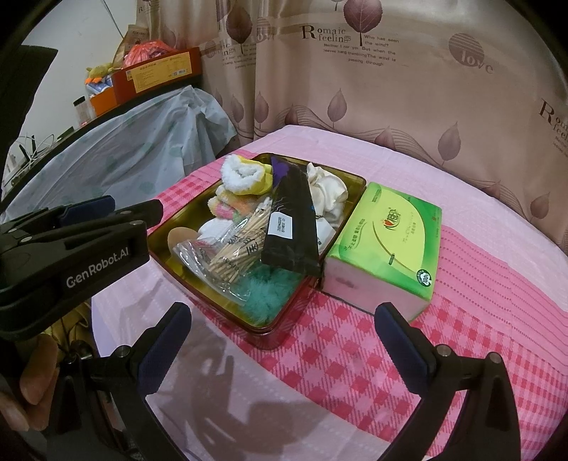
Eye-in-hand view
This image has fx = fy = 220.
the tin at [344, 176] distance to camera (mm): 284
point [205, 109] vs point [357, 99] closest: point [357, 99]
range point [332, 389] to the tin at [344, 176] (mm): 255
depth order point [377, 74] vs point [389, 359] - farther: point [377, 74]
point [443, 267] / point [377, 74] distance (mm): 429
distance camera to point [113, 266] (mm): 67
